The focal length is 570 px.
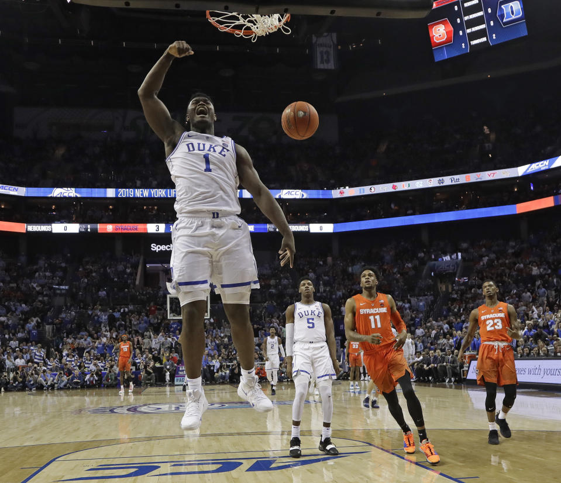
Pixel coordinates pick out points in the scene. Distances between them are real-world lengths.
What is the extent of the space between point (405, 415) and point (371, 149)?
92.4 ft

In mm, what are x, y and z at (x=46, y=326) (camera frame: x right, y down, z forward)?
(-10795, 3927, 26328)

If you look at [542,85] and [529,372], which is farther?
[542,85]

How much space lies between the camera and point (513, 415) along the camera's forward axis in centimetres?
970

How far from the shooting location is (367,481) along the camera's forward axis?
198 inches

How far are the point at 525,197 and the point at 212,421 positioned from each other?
2595cm

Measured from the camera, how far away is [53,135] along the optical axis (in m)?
33.9

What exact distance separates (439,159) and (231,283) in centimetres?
3242

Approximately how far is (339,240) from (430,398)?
77.4 feet

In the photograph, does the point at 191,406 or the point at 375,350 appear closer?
the point at 191,406

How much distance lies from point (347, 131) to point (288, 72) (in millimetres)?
5500

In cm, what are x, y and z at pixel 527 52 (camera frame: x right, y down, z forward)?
(1389, -1059, 3203)

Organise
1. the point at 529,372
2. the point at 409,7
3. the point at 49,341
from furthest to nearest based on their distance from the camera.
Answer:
the point at 49,341, the point at 529,372, the point at 409,7

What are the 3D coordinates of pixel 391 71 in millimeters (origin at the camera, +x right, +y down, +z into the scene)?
(6793, -10477, 35062)

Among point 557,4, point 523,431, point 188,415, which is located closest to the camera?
point 188,415

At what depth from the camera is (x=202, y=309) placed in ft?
11.9

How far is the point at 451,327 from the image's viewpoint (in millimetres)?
23016

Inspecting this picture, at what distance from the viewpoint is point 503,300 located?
26062 millimetres

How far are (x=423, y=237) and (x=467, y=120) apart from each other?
767 centimetres

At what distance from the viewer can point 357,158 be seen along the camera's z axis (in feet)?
119

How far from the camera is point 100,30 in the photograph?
29.0 m

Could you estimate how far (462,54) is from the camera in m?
31.6

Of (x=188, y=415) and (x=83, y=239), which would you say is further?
(x=83, y=239)
